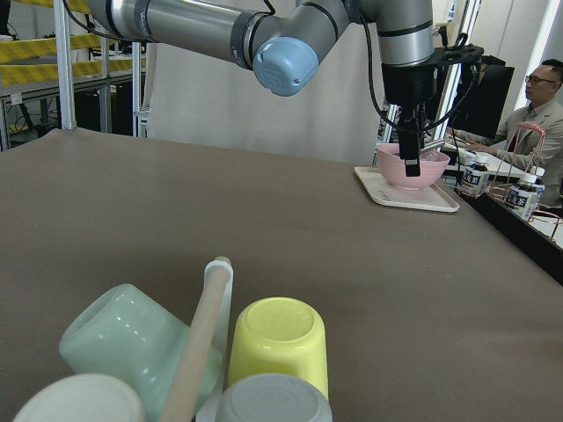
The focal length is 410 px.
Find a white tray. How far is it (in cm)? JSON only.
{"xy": [431, 198], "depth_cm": 106.8}
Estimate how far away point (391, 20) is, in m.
0.531
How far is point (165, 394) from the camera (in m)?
0.240
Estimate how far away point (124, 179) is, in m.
0.933
